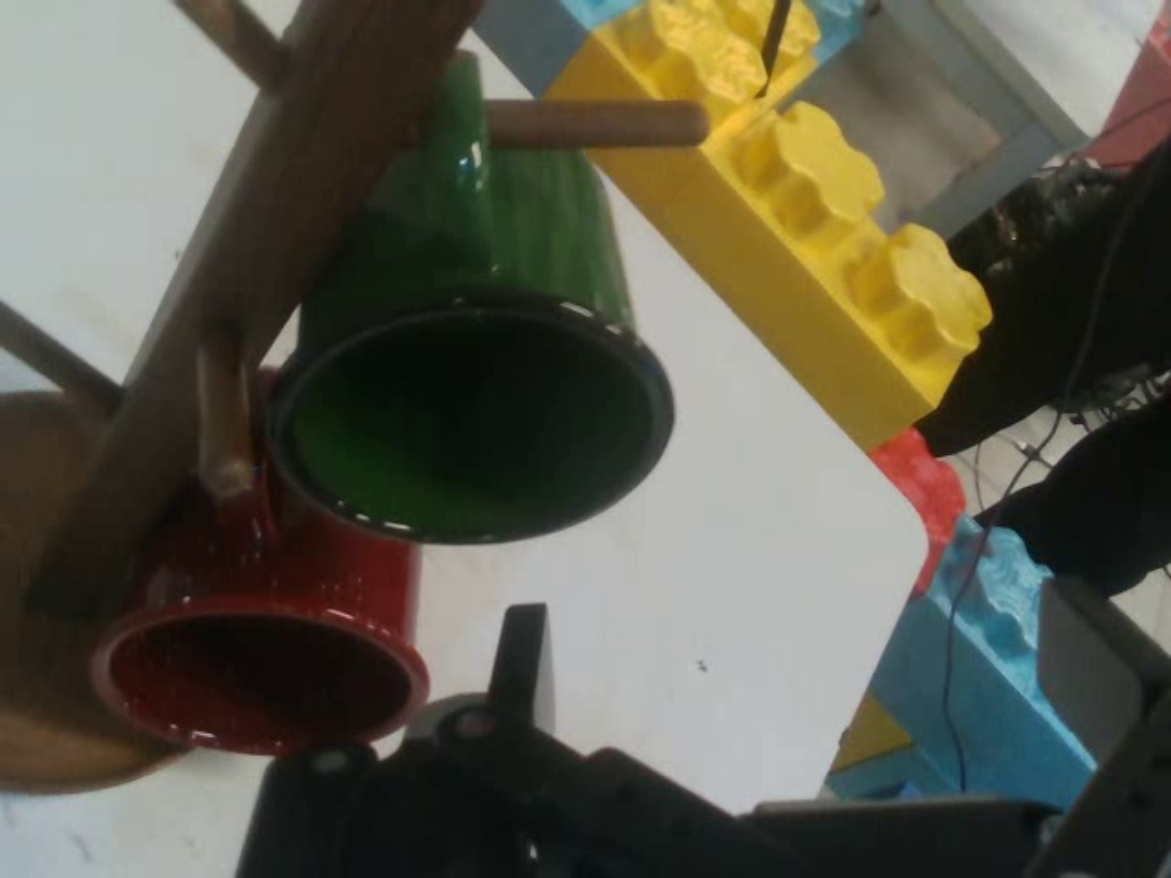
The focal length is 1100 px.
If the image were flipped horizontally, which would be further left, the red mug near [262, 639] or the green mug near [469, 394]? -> The green mug.
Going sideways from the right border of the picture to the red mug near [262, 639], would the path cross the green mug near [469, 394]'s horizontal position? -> Yes.
